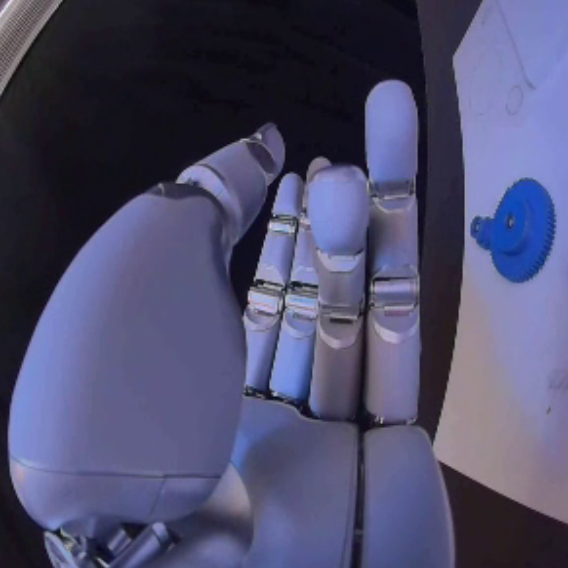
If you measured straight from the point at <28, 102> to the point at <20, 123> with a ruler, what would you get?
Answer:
84 mm.
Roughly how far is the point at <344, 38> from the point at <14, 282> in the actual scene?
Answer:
1112 mm.
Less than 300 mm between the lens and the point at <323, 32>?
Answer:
No.
